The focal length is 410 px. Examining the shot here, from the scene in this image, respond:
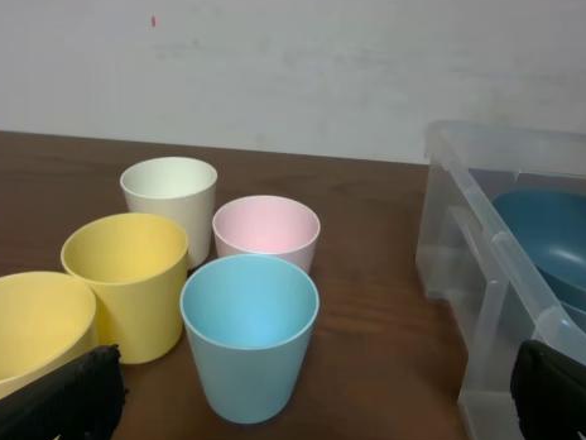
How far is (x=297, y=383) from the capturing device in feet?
0.927

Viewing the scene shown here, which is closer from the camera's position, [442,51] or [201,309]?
[201,309]

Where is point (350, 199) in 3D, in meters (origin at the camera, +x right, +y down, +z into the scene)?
(0.072, -0.026, 0.507)

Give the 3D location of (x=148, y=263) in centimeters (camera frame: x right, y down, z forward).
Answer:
(-11.3, 3.4, 32.7)

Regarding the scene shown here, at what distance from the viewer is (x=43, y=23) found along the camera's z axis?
535 millimetres

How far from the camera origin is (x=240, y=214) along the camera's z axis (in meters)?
0.357

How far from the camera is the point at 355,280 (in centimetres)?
37.8

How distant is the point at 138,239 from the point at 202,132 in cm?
31.1

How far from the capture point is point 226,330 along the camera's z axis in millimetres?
280

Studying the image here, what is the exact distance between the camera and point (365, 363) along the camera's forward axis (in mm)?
298

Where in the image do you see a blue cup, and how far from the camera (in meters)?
(250, 333), 0.291 meters

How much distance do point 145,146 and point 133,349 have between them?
389mm

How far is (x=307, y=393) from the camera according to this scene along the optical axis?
0.276 m

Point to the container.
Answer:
(471,269)

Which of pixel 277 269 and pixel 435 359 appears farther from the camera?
pixel 435 359

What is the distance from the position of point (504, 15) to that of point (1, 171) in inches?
25.37

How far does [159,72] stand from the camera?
55.7 cm

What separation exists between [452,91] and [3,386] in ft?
1.809

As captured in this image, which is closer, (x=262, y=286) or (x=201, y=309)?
(x=201, y=309)
